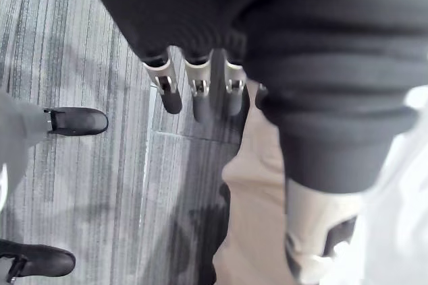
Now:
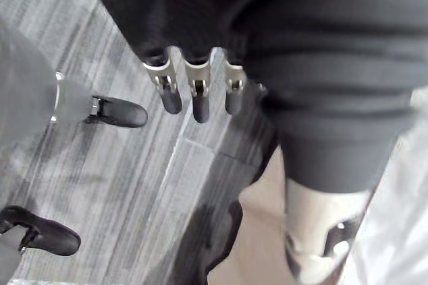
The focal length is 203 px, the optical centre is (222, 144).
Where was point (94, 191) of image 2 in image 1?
[73, 206]
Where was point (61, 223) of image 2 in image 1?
[48, 245]
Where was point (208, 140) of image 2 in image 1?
[180, 128]
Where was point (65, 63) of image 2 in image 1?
[5, 82]
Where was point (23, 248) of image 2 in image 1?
[13, 278]
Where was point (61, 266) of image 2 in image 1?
out of view
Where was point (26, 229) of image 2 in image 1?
[12, 259]
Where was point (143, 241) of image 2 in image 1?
[140, 243]
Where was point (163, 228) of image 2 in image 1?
[156, 225]
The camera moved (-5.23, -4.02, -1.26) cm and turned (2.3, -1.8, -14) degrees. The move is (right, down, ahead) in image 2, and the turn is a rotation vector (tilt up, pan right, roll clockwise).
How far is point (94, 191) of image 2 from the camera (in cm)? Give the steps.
Same point in image 1: (73, 206)
Lens distortion: small
Corrected for the turn = (73, 206) rotated by (-2.3, 1.8, 14) degrees = (70, 177)
Disparity in x = 70 - 94 = -24 px
Pixels from centre = 70 - 222 = -152 px
Depth = (focal length · move right - pixels from centre · move ahead) / disparity = (203 · (-5.23) - (-152) · (-1.26)) / (-24) = (-1061.69 - 191.52) / (-24) = -1253.21 / (-24) = 52.2 cm
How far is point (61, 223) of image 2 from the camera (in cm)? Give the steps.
Same point in image 1: (48, 245)
Lens distortion: small
Corrected for the turn = (48, 245) rotated by (-2.3, 1.8, 14) degrees = (36, 208)
Disparity in x = 36 - 61 = -25 px
Pixels from centre = 36 - 222 = -186 px
Depth = (focal length · move right - pixels from centre · move ahead) / disparity = (203 · (-5.23) - (-186) · (-1.26)) / (-25) = (-1061.69 - 234.36) / (-25) = -1296.05 / (-25) = 51.8 cm
